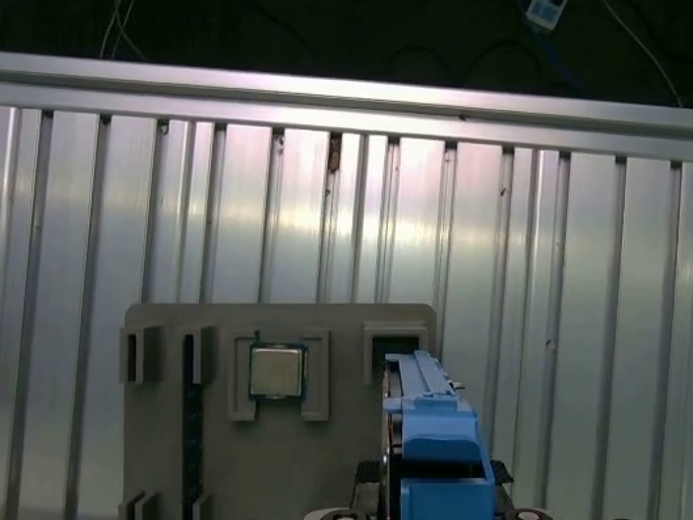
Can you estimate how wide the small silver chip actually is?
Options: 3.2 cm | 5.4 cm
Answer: 3.2 cm
